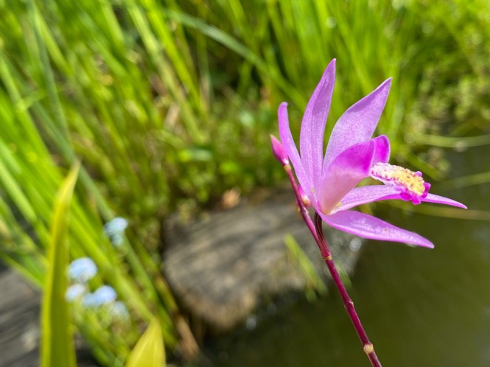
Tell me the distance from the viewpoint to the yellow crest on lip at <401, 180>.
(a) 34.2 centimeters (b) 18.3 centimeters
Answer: b
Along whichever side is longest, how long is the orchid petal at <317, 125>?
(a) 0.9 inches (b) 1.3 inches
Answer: b
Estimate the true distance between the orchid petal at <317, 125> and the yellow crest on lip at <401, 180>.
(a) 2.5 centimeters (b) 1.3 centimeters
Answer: a
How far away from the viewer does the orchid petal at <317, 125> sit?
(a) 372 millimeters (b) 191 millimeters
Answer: b
